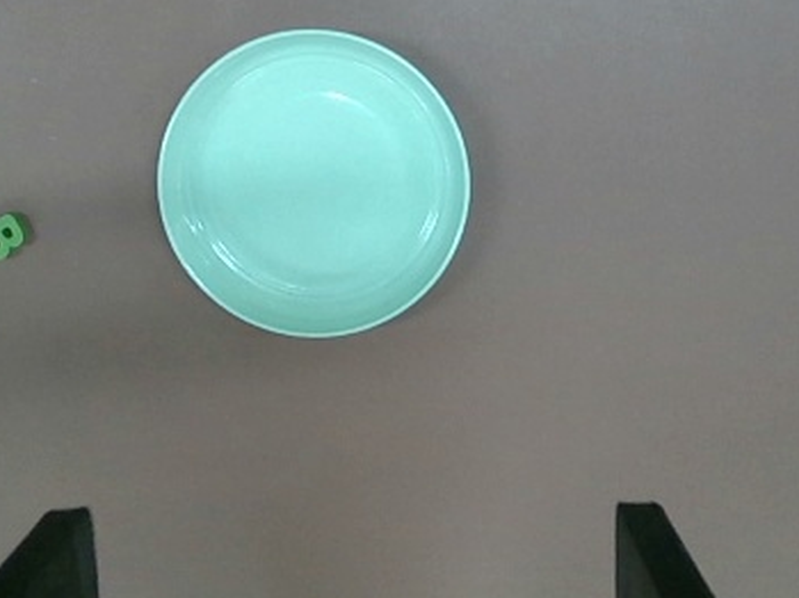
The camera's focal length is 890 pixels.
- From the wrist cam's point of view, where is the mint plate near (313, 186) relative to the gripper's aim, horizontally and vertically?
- left by 5 centimeters, then up by 2 centimeters
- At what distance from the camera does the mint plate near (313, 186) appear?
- ~58 centimeters
